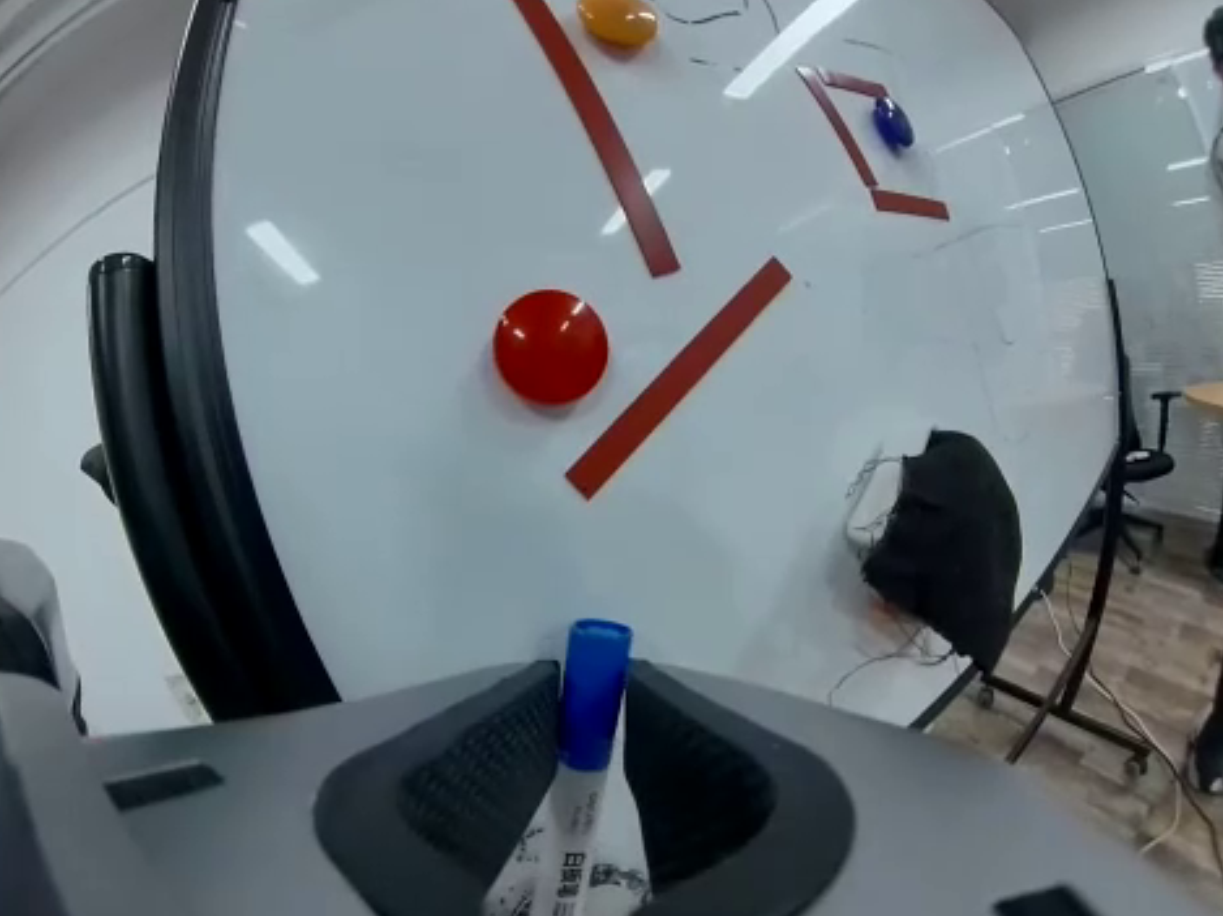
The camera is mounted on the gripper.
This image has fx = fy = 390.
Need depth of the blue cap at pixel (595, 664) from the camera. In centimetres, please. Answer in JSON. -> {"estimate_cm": 10.6}
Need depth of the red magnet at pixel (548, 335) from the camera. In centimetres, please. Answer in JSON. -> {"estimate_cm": 9.7}
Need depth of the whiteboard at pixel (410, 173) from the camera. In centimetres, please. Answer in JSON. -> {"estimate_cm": 8.9}
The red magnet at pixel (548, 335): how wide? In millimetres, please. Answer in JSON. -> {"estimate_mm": 30}
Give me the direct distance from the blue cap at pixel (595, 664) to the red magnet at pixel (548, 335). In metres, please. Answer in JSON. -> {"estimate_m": 0.091}
